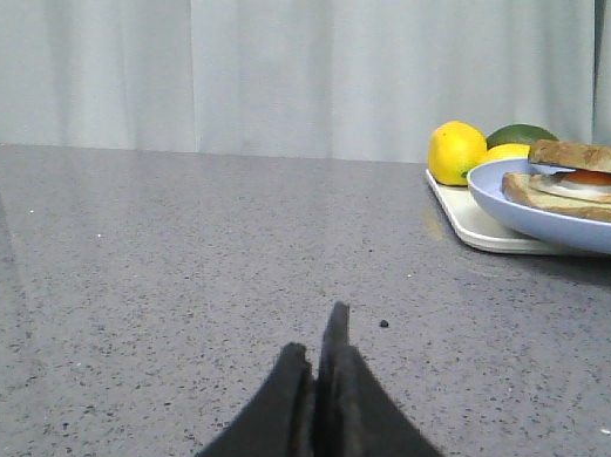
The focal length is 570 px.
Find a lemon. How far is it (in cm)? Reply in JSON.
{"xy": [456, 143], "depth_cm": 61.8}
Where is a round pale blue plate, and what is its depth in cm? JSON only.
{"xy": [602, 237], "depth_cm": 38.5}
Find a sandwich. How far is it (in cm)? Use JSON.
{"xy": [610, 184], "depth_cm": 45.3}
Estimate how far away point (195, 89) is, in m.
0.745
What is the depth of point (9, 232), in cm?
47.3
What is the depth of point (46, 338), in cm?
31.8
